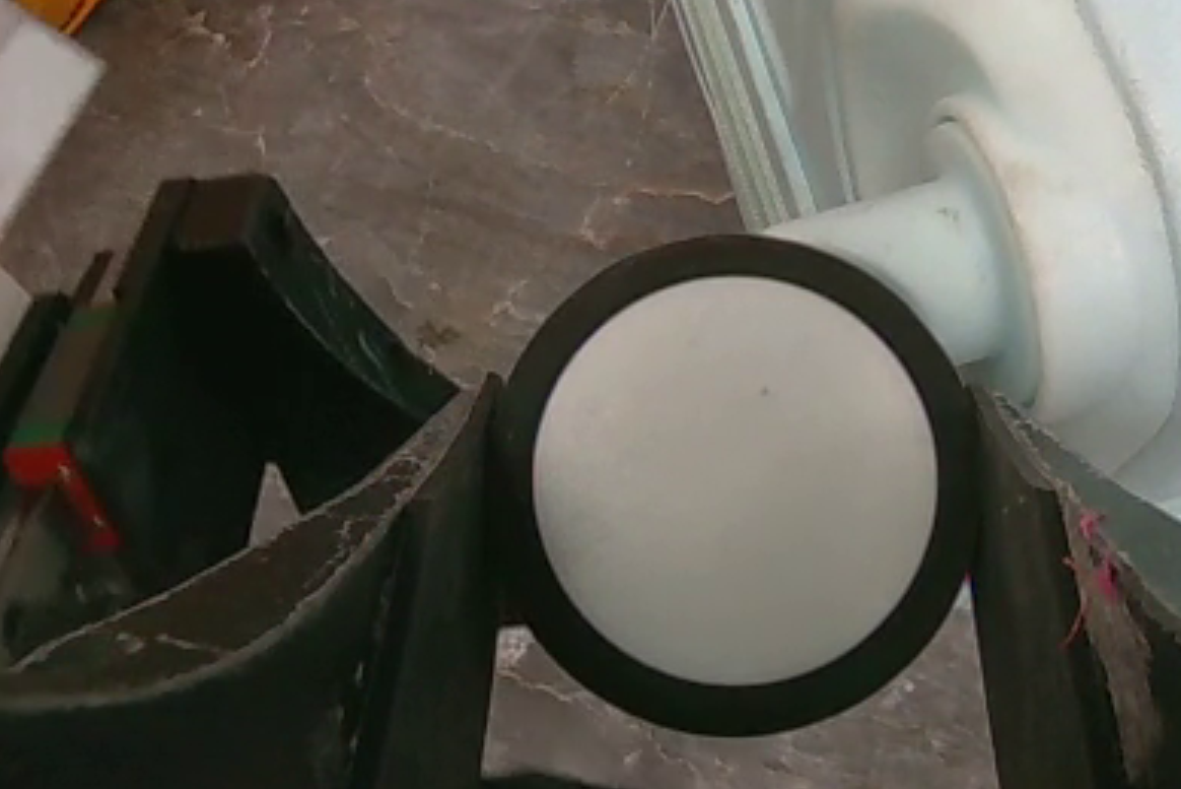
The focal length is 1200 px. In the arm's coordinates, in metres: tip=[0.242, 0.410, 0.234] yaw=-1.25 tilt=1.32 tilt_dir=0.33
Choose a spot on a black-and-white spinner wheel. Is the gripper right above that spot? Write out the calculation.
Black-and-white spinner wheel: at (738, 501)
Going straight down, the gripper lands at: (743, 422)
Offset right in the image ≈ 0.000 m
Offset up in the image ≈ -0.015 m
Image right, in the arm's axes = (cos(yaw), sin(yaw)) = (cos(-1.25), sin(-1.25)) = (0.315, -0.949)
Image up, in the arm's axes = (-sin(yaw), cos(yaw)) = (0.949, 0.315)
Move = offset right · image right + offset up · image up = 0.000 · (0.315, -0.949) + (-0.015) · (0.949, 0.315) = (-0.014, -0.005) m
Target = tip + move = (0.242, 0.410) + (-0.014, -0.005) = (0.228, 0.405) m
Distance to move = √((-0.014)² + (-0.005)²) = 0.015 m
Lined up (within 0.02 m)? 0.015 < 0.02, so yes
